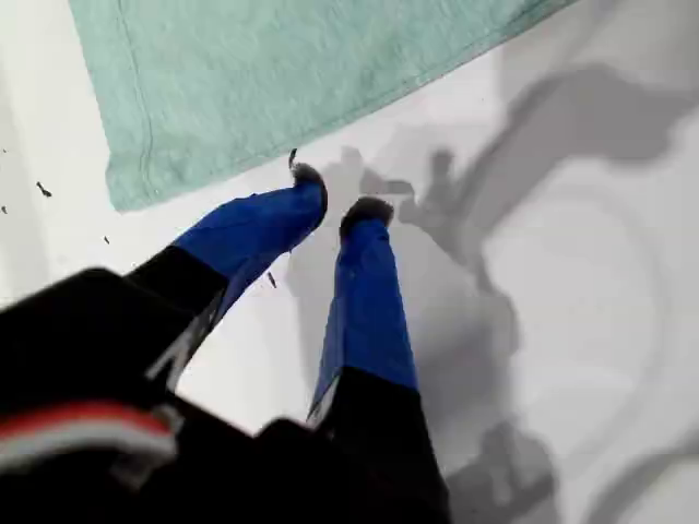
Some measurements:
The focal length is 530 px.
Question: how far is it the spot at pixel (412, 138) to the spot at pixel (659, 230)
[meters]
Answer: 0.077 m

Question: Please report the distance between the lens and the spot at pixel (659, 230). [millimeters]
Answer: 148 mm

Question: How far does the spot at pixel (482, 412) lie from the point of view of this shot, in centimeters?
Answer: 18.6 cm

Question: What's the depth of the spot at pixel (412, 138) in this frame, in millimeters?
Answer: 175 mm

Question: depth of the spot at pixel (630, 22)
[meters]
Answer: 0.141 m

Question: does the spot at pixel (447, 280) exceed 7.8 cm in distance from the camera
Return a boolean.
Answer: true

